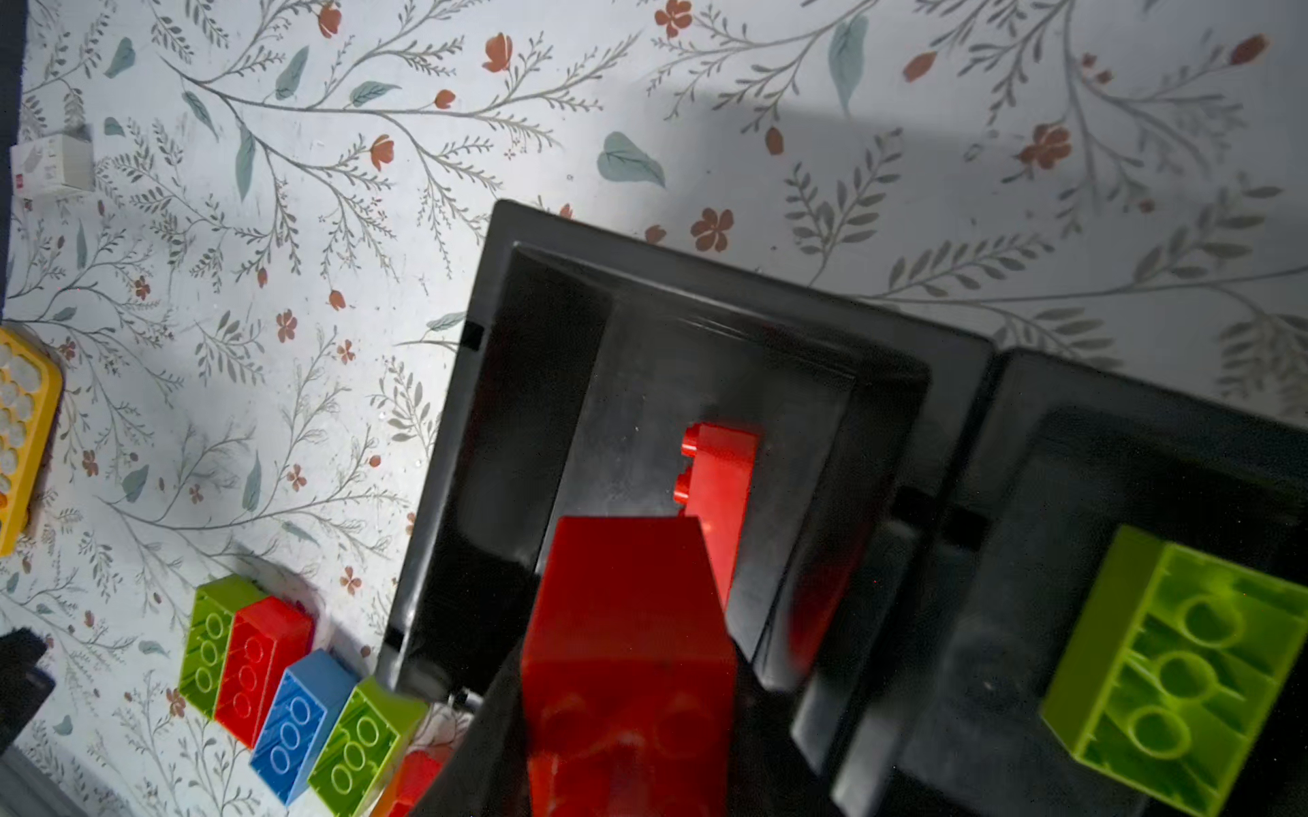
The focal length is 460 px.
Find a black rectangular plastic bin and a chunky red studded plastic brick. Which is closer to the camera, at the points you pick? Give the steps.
Black rectangular plastic bin: pixel (489, 397), depth: about 13.1 cm
Chunky red studded plastic brick: pixel (631, 622), depth: about 7.5 cm
Depths: 7.5 < 13.1
Answer: chunky red studded plastic brick
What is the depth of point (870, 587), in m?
0.097
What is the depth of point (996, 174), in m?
0.152
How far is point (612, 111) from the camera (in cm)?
19.0
